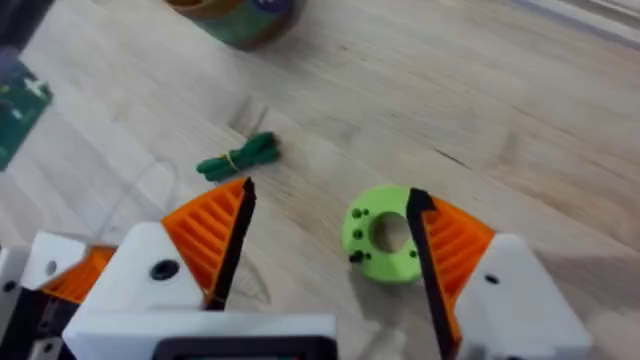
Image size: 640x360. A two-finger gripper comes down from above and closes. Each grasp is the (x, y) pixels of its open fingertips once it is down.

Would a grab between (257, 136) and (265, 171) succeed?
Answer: Yes

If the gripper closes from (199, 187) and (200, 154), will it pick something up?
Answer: No

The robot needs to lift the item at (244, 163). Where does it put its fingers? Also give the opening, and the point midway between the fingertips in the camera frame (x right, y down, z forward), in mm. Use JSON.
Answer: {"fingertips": [[239, 145], [245, 176]], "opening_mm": 41, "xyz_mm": [-94, -15, 420]}

